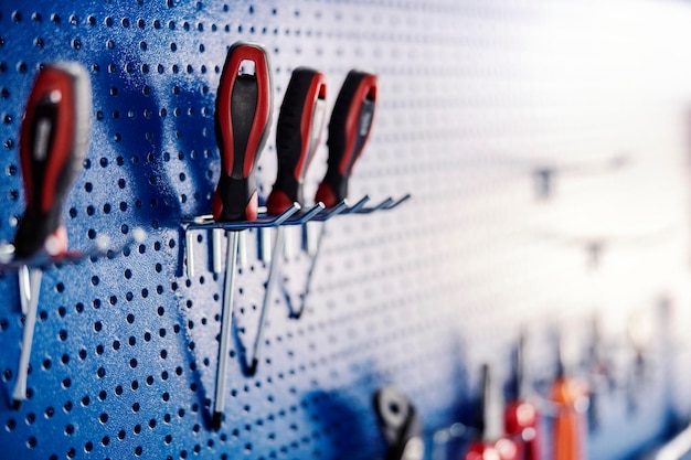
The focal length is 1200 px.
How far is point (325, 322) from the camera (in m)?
0.846
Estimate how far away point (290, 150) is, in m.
0.700
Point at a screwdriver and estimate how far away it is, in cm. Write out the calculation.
Position in the image: (238, 168)
Edges: (215, 426), (248, 45)
Span in the image = √((248 - 215)² + (426 - 45)²) = 382 px
True span ≈ 21.1 cm
Distance from the camera = focal length · true span / span in the image = 1200 · 21.1 / 382 = 66.3 cm
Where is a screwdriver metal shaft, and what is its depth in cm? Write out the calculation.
Position in the image: (225, 324)
Edges: (216, 428), (234, 232)
Span in the image = √((234 - 216)² + (428 - 232)²) = 197 px
True span ≈ 11.8 cm
Distance from the camera = focal length · true span / span in the image = 1200 · 11.8 / 197 = 71.9 cm
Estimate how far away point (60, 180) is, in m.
0.557
